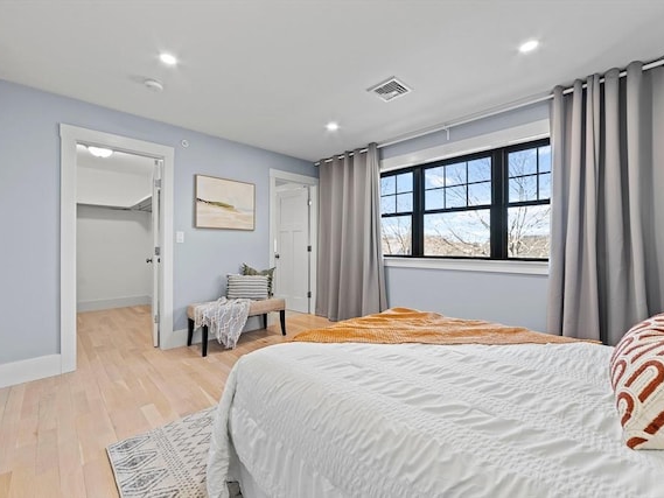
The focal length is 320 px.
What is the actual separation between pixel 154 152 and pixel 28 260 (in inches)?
56.9

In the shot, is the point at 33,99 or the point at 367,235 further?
the point at 367,235

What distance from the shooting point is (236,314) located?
10.7 ft

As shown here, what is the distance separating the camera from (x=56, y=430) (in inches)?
71.6

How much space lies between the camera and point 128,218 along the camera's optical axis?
5.66 m

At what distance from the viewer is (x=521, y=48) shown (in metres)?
2.15

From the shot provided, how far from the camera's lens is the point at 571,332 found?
8.47ft

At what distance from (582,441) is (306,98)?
284cm

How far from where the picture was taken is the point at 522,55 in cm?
222

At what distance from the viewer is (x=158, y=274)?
3.34 meters

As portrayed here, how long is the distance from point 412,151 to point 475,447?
3.49 m

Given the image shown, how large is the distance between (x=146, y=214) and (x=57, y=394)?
4276 mm

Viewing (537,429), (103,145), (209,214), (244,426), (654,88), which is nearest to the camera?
(537,429)

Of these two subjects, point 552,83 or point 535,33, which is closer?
point 535,33

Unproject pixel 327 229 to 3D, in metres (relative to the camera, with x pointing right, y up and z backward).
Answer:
(-0.08, 0.29, -4.69)

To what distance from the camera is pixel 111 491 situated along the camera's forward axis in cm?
138

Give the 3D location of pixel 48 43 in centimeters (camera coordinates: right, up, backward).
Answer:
(-184, 133, -200)

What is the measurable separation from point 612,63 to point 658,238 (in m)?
1.28

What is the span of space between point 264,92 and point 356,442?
2.69m

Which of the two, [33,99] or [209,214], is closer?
[33,99]

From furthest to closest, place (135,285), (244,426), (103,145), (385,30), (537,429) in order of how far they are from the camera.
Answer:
1. (135,285)
2. (103,145)
3. (385,30)
4. (244,426)
5. (537,429)

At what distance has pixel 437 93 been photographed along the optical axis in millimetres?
2767

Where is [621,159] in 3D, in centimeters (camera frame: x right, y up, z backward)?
(216, 67, -247)
